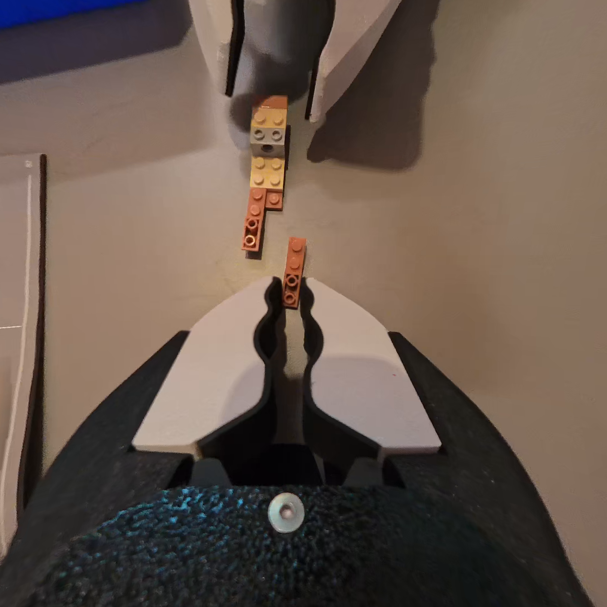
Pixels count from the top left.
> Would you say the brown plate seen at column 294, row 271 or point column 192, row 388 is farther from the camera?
The brown plate seen at column 294, row 271.
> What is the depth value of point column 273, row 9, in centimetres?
Approx. 16.5 centimetres.
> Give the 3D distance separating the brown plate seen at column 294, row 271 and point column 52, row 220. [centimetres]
Approx. 12.3 centimetres.
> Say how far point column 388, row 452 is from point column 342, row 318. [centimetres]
Approx. 4.6 centimetres.
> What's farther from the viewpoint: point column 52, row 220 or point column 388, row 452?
Point column 52, row 220.
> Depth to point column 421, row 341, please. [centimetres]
Approx. 14.6 centimetres.
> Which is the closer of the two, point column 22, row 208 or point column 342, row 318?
Point column 342, row 318.
